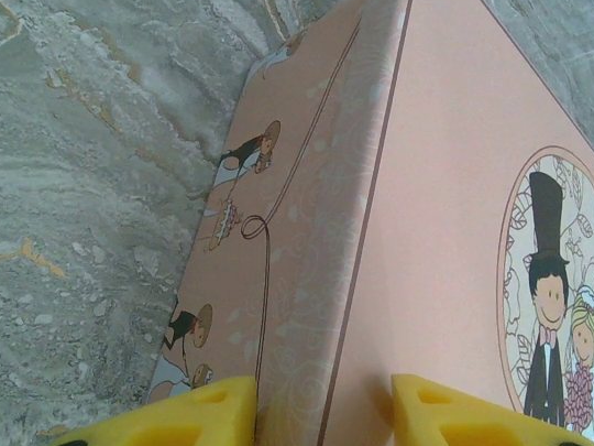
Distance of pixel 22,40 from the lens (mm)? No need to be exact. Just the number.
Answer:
130
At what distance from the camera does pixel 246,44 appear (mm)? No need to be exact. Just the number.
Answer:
181
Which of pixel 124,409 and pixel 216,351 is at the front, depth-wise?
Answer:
pixel 216,351
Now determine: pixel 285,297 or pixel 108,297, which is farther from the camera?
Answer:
pixel 108,297
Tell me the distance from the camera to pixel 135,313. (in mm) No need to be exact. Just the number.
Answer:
143
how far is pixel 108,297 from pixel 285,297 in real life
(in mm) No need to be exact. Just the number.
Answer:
70
